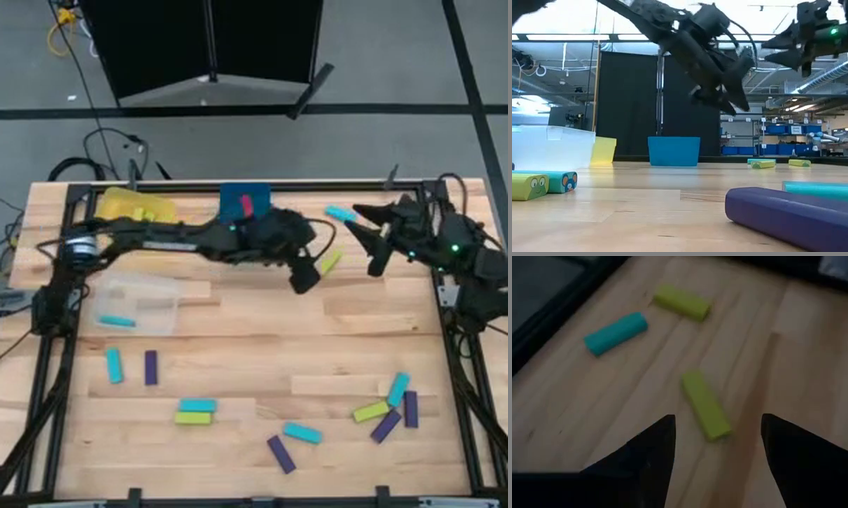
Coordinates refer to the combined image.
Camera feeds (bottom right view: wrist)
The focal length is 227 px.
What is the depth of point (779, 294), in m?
0.328
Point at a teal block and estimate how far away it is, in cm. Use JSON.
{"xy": [616, 333], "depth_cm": 26.9}
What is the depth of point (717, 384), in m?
0.254
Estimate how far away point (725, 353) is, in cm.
27.5
